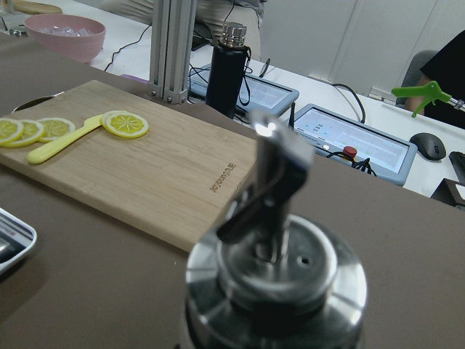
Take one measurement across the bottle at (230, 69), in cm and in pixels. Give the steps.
True size ≈ 6.9 cm
Edge pixels: (211, 66), (244, 72)
Apparent size = √((244 - 211)² + (72 - 66)²) = 34 px
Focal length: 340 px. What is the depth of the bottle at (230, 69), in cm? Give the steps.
Depth = focal length · true size / apparent size = 340 · 6.9 / 34 = 69.0 cm
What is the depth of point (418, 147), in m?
0.871
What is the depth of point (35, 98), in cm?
53.4
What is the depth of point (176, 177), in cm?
41.8
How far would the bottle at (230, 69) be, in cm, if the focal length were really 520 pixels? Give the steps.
Depth = focal length · true size / apparent size = 520 · 6.9 / 34 = 105.5 cm
